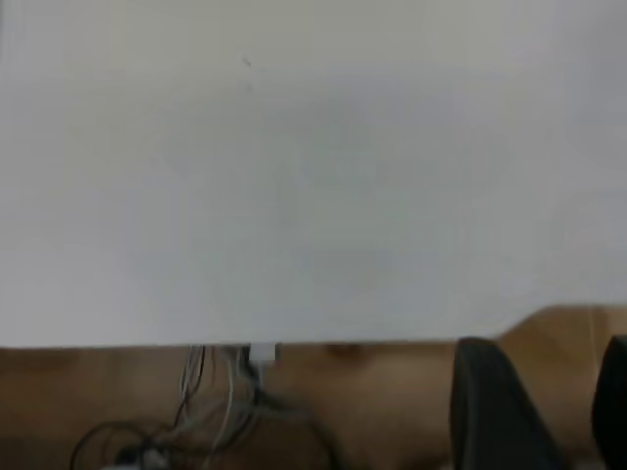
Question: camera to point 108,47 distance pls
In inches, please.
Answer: 20

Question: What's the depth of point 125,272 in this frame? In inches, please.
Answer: 19

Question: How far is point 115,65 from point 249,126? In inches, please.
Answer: 5

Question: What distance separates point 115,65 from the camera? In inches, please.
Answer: 20

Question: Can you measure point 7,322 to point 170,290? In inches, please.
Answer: 5

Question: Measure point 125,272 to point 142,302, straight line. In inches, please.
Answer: 1

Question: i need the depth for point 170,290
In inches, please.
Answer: 19

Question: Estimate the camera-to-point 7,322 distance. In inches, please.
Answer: 19

